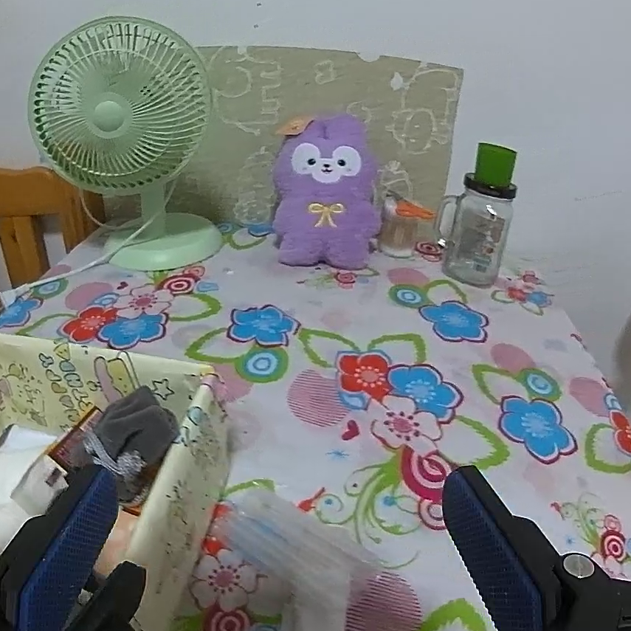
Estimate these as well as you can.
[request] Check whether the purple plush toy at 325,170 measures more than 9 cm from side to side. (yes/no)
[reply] Yes
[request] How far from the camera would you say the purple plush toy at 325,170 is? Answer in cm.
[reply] 56 cm
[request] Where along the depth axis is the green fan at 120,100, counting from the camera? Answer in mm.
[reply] 405 mm
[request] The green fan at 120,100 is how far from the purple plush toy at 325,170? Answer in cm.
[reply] 27 cm
